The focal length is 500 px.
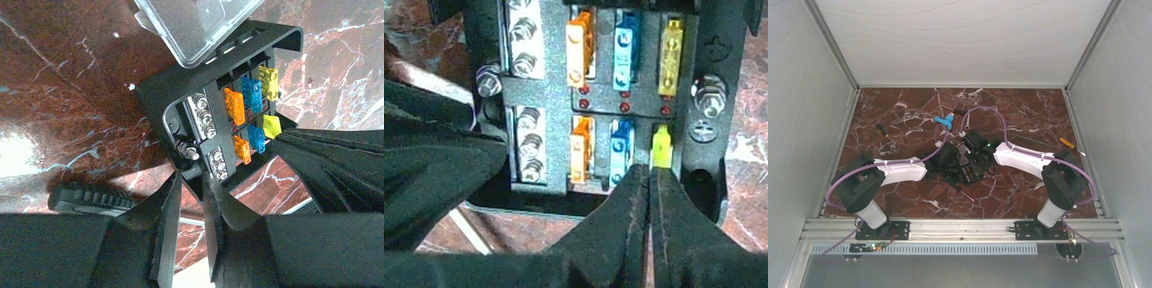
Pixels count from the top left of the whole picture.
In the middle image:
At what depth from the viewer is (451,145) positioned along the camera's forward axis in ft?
0.461

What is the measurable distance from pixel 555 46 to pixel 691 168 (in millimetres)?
63

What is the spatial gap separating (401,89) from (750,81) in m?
0.110

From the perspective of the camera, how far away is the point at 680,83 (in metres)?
0.144

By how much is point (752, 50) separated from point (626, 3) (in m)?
0.050

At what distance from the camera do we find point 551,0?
0.138 m

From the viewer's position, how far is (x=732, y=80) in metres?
0.152

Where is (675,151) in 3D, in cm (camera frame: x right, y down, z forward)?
(3.2, 0.2, 15.7)

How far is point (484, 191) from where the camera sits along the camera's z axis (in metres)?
0.179

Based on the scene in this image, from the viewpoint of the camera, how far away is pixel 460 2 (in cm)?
15.0

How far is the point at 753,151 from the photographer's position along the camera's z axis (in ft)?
0.589

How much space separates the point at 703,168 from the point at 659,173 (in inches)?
1.74

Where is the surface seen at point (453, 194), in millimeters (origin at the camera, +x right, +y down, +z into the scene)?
(-35, 14, 155)

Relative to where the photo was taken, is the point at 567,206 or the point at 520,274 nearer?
the point at 520,274

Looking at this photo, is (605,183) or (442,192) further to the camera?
(605,183)

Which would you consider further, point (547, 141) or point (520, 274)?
point (547, 141)

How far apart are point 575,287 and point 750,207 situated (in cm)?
16.8

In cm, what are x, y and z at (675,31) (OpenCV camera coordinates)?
(2.7, -3.1, 13.3)

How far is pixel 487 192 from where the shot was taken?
17.9 centimetres

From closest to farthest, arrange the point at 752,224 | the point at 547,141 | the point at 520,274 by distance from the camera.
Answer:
the point at 520,274
the point at 547,141
the point at 752,224

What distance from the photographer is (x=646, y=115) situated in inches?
6.05

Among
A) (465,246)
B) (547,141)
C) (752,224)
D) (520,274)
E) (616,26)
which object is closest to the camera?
(520,274)

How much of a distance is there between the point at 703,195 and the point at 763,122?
35mm
